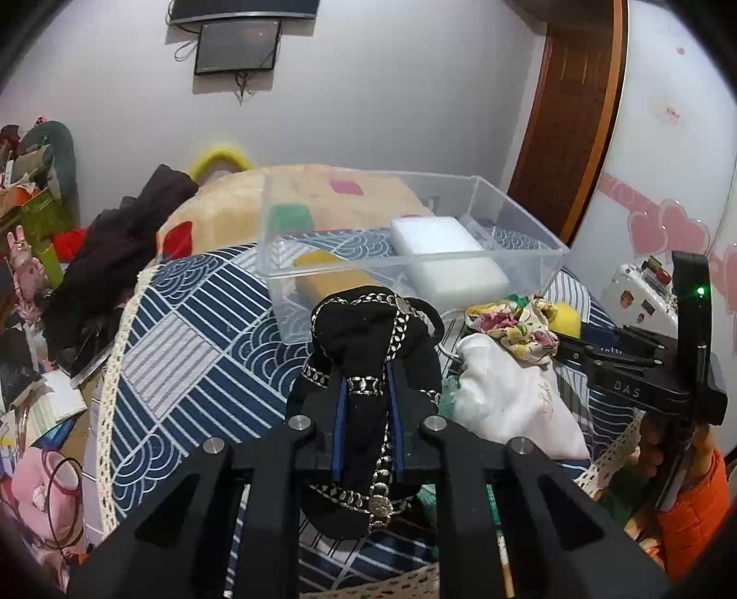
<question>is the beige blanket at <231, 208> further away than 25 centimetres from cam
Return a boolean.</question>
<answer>True</answer>
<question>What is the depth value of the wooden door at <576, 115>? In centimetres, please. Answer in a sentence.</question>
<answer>The distance between the lens and the wooden door at <576, 115> is 126.4 centimetres.</answer>
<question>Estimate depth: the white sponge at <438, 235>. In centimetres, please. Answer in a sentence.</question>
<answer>The white sponge at <438, 235> is at a depth of 27.1 centimetres.</answer>
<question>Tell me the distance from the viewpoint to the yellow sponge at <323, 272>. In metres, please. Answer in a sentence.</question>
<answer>Looking through the camera, the yellow sponge at <323, 272> is about 0.156 metres away.</answer>
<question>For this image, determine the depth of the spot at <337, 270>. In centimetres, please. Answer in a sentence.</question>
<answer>The distance between the lens and the spot at <337, 270> is 15.8 centimetres.</answer>
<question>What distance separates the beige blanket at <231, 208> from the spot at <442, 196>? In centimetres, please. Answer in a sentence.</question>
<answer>The vector from the beige blanket at <231, 208> to the spot at <442, 196> has a length of 40.9 centimetres.</answer>
